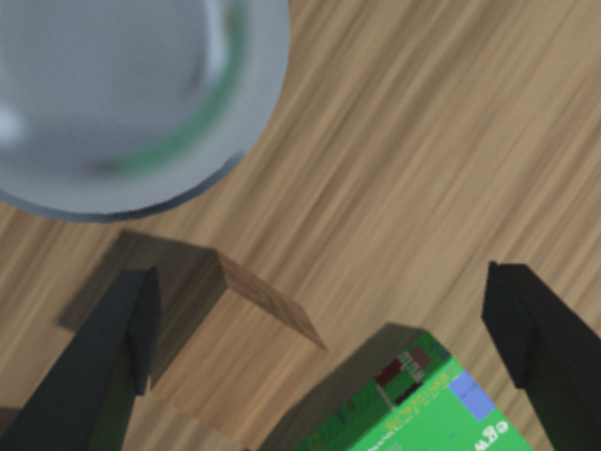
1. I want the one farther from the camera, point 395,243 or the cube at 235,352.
point 395,243
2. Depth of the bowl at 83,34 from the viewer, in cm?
19.2 centimetres
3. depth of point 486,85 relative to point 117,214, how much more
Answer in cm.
4.2 centimetres
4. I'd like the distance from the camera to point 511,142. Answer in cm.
23.7 centimetres
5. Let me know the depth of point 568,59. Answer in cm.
23.4 centimetres
